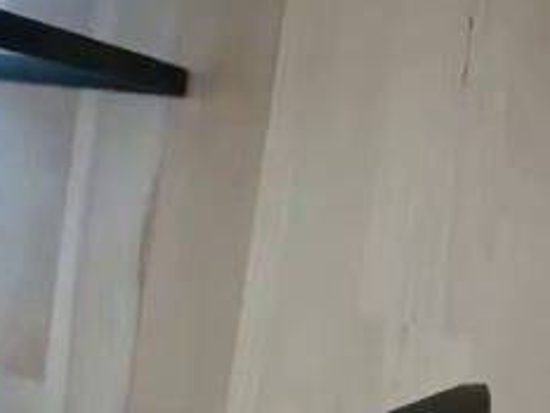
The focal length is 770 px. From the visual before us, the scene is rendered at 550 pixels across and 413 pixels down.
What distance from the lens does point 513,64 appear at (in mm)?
251

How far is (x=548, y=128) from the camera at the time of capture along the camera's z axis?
24.1 cm

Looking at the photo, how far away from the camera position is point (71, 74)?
1.172ft

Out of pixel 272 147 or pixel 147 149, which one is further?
pixel 147 149

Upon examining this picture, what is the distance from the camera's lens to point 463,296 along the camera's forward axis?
25.0 cm

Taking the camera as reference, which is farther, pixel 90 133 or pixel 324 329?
pixel 90 133

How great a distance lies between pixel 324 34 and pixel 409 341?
117 mm

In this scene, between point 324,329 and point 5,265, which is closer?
point 324,329

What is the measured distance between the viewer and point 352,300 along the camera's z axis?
0.894 ft

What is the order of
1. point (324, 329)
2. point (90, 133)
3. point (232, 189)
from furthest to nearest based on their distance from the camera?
point (90, 133) → point (232, 189) → point (324, 329)

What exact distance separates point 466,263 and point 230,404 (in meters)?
0.107

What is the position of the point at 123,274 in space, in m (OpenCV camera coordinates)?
(-0.059, 0.029, 0.331)

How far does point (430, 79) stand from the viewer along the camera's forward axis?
26.7 cm

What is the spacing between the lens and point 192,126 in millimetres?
320

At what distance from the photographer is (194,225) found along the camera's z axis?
1.031ft

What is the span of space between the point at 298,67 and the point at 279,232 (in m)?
0.061

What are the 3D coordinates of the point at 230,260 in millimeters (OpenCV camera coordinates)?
(-16, 21, 304)

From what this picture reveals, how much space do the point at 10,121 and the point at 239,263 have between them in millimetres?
136

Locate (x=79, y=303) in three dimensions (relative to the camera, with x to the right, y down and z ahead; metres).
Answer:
(-0.079, 0.041, 0.343)

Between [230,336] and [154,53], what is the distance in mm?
118

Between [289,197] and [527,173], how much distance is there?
91 mm

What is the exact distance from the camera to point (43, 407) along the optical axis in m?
0.348

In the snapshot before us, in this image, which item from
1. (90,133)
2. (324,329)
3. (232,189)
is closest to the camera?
(324,329)
